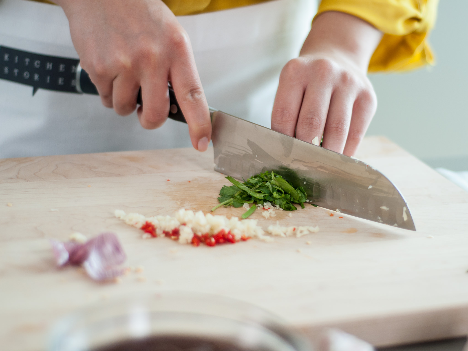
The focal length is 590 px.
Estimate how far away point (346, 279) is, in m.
0.378
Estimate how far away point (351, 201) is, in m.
0.442
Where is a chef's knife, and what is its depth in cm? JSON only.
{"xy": [296, 165], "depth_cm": 46.1}
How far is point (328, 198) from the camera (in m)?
0.452
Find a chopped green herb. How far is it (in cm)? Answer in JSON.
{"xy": [262, 193], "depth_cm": 46.0}
